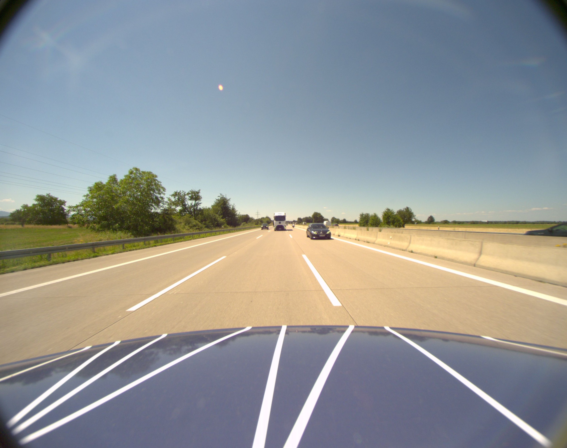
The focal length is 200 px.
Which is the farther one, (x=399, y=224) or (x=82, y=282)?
(x=399, y=224)

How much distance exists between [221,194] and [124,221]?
44.4 metres

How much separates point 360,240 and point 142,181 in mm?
29539

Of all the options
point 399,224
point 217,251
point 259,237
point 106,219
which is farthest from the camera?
point 399,224

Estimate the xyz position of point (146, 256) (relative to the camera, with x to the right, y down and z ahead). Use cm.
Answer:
(-770, 166, 1111)

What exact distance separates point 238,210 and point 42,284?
6761cm

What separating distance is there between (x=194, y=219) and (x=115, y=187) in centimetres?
2656

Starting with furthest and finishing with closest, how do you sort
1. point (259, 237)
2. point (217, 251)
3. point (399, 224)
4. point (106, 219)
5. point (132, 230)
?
1. point (399, 224)
2. point (106, 219)
3. point (132, 230)
4. point (259, 237)
5. point (217, 251)

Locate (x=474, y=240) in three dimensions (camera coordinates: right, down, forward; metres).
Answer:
(8.45, 0.62, 8.86)

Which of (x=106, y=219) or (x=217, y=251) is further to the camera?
(x=106, y=219)

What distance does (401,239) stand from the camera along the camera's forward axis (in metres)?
10.5

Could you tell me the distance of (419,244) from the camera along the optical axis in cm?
917

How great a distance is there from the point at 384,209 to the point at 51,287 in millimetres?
62671

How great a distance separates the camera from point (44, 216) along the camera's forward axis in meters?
76.3

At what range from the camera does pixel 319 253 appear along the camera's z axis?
10.7 meters

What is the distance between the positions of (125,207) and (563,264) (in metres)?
39.8

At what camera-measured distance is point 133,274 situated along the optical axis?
6886 mm

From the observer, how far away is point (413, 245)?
31.3 feet

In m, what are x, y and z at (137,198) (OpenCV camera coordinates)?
(-20.44, -3.78, 27.62)

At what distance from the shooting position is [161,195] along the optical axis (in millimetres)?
32751

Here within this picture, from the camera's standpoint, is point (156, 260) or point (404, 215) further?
point (404, 215)

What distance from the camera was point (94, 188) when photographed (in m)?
28.9

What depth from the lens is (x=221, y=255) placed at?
10.8 m
